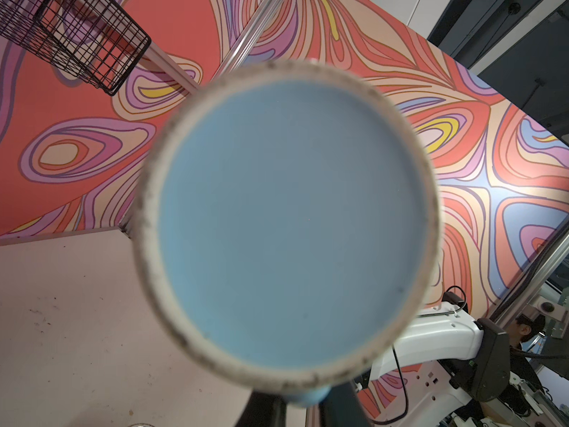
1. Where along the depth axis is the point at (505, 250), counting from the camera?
61.9 centimetres.
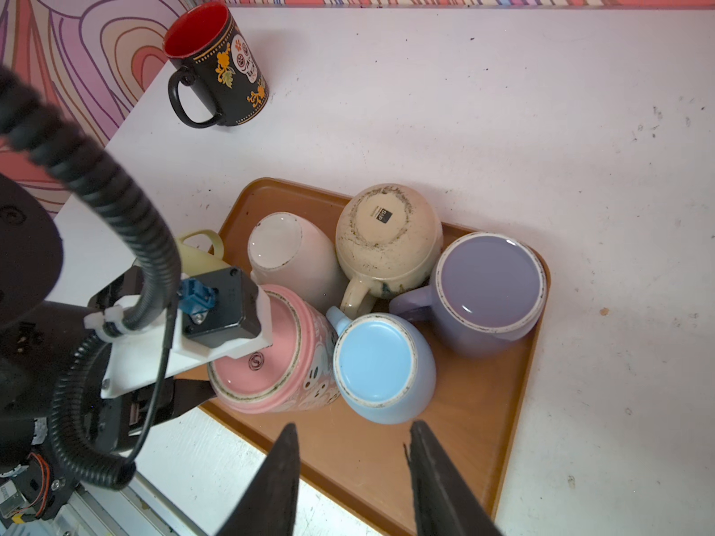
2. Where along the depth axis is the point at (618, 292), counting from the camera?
28.1 centimetres.
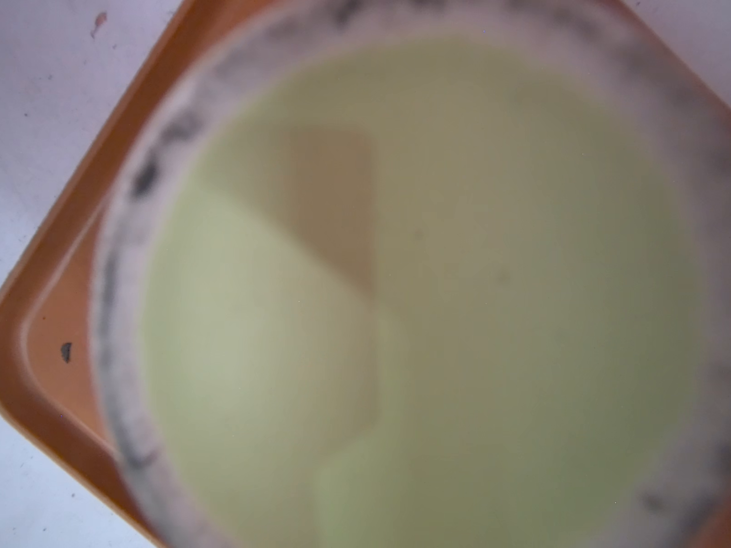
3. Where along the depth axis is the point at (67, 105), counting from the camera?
11.6 centimetres.
